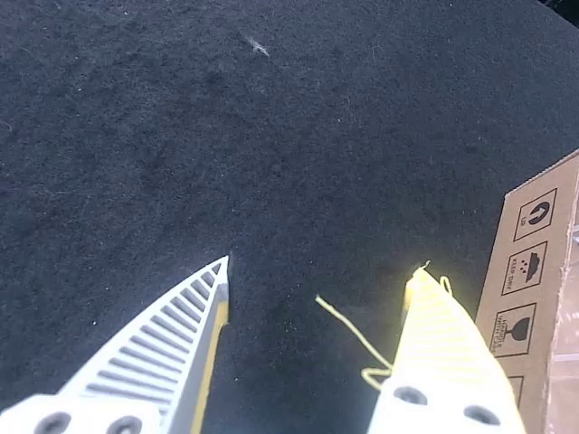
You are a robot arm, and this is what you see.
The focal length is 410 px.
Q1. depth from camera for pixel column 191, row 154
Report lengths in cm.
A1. It's roughly 20.2 centimetres from the lens.

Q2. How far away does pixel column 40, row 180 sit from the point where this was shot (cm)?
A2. It's 18.1 centimetres away.

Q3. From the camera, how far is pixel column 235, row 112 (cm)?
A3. About 21.8 centimetres.

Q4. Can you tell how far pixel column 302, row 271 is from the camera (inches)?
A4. I'd estimate 7.5 inches.

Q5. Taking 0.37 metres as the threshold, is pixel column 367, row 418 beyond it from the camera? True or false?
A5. False.

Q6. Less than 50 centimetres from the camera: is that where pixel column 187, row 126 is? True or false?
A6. True.

